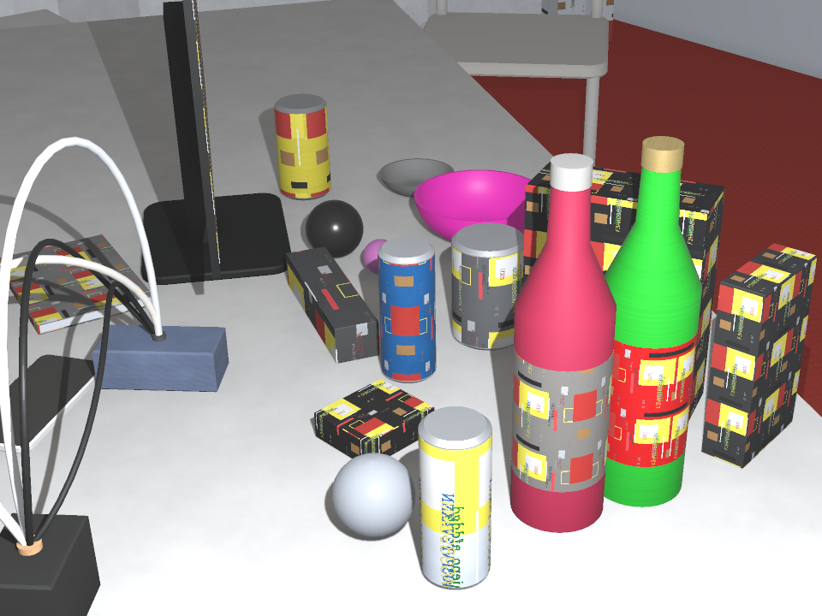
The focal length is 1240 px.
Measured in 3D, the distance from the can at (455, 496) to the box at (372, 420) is twenty-one centimetres.
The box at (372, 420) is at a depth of one hundred nine centimetres.
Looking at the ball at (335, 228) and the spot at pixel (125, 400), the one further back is the ball at (335, 228).
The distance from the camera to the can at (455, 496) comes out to eighty-nine centimetres.
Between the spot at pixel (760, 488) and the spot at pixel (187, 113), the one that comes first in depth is the spot at pixel (760, 488).
